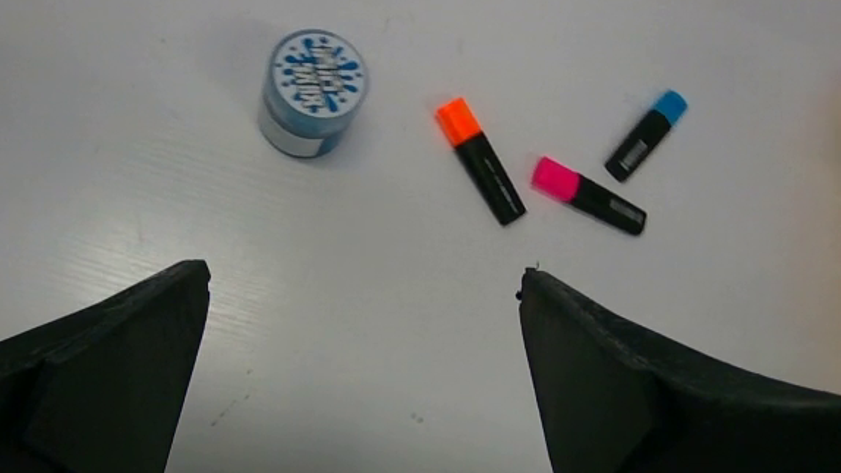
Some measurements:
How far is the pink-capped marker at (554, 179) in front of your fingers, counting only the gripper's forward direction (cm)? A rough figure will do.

That'd be 23 centimeters.

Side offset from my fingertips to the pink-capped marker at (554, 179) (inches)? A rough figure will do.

Just about 5 inches right.

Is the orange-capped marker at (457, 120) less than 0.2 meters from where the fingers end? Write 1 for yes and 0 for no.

0

